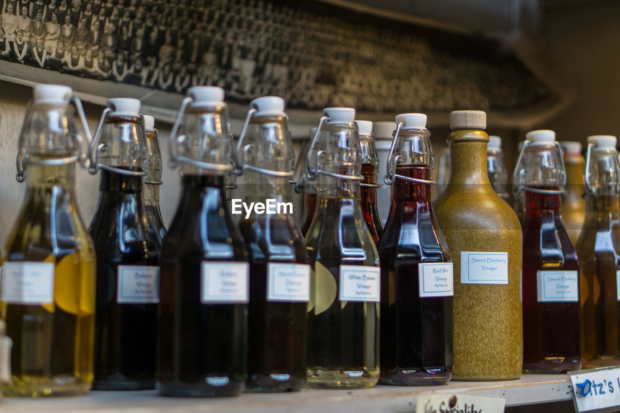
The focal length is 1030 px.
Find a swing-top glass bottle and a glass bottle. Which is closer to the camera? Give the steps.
Swing-top glass bottle: pixel (340, 262), depth ≈ 91.3 cm
Glass bottle: pixel (201, 262), depth ≈ 81.7 cm
Compare the depths: 81.7 < 91.3
Answer: glass bottle
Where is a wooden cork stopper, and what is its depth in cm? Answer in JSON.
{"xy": [468, 119], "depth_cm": 105.1}
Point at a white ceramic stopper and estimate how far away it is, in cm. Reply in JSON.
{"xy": [52, 94], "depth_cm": 83.8}
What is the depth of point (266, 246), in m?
0.871
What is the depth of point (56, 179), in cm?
84.3
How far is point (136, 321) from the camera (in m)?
0.889
